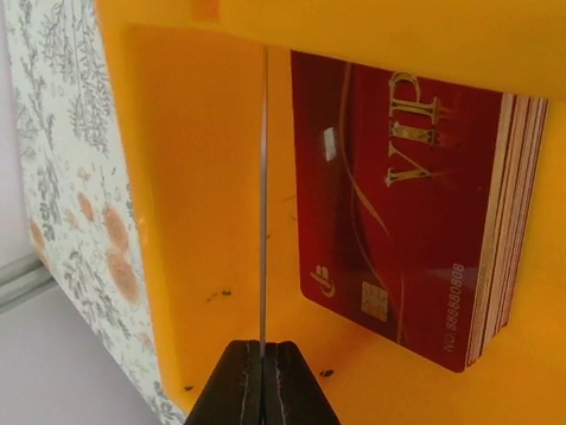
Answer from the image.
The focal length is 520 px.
how far is it point (114, 132) to point (477, 80)
Measure in cm.
Answer:
26cm
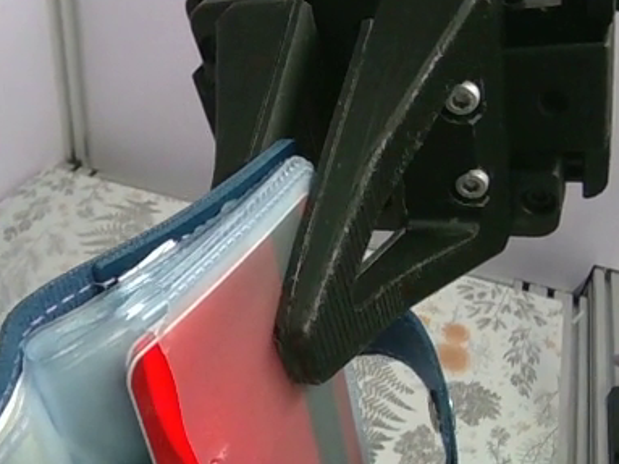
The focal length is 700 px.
how far is it point (322, 128) to point (50, 131)
Measure in cm.
Answer:
89cm
